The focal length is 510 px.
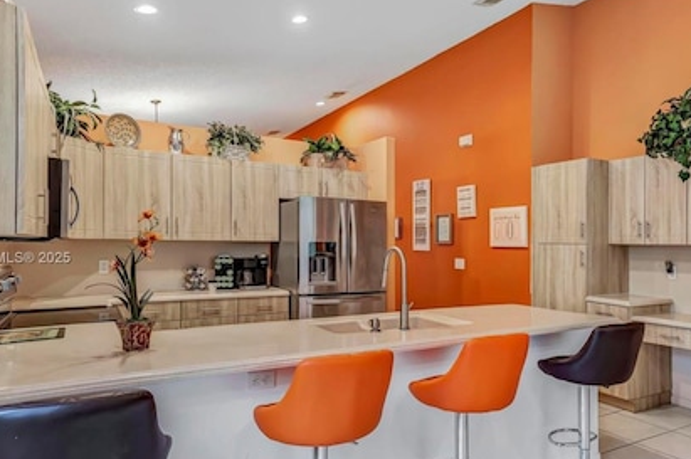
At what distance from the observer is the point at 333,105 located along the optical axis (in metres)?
7.99

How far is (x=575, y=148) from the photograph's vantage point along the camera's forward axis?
486 centimetres

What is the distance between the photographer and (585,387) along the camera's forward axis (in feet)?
8.61

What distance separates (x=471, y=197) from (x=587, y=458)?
128 inches

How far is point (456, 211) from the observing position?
562 cm

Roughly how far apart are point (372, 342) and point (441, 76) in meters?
4.40

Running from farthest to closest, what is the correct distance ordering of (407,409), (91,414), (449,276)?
(449,276) > (407,409) > (91,414)

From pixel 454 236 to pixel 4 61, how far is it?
4.43 metres

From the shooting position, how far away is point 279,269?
17.9 feet

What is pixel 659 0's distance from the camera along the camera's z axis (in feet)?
13.6

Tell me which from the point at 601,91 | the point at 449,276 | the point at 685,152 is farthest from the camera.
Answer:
the point at 449,276

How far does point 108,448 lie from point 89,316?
3.28 metres

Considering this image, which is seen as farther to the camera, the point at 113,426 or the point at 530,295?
the point at 530,295

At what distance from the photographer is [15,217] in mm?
1996

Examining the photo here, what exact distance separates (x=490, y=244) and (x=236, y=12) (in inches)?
127

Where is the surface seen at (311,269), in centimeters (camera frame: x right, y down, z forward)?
(-31, 40, 506)

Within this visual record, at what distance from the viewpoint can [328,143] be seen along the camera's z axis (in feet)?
19.3

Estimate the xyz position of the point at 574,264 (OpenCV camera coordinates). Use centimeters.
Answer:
(197, 30, 423)

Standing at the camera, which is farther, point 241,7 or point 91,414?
point 241,7

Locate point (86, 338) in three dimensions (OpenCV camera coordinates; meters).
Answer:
(-1.15, 0.50, 2.41)

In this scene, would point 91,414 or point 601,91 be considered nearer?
point 91,414

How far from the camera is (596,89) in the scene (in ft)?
15.4

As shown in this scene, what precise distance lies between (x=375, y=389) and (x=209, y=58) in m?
4.97
